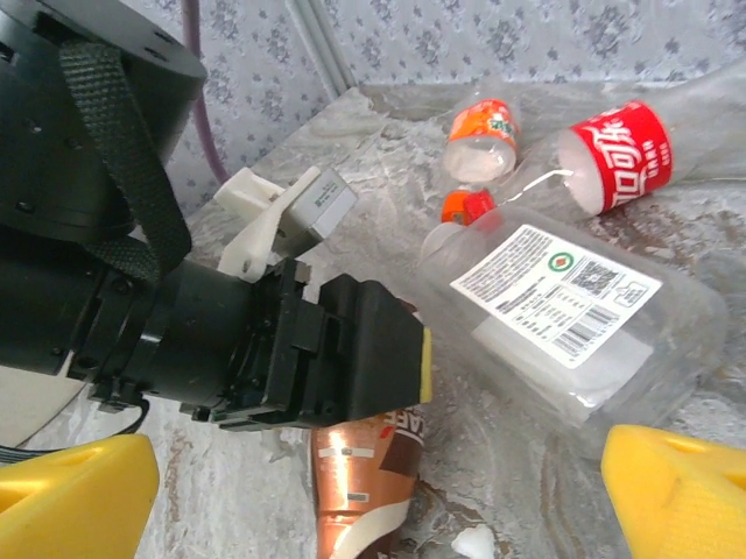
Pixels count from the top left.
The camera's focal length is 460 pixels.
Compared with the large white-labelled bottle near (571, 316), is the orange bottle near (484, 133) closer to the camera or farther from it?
Farther
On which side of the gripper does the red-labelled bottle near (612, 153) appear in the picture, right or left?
Right
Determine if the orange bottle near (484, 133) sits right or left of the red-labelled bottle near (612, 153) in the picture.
Left
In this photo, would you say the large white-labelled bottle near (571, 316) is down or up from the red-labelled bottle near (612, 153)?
Down
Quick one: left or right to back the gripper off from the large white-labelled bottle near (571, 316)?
Left
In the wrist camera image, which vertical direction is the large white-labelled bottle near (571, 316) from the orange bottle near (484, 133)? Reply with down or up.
Down
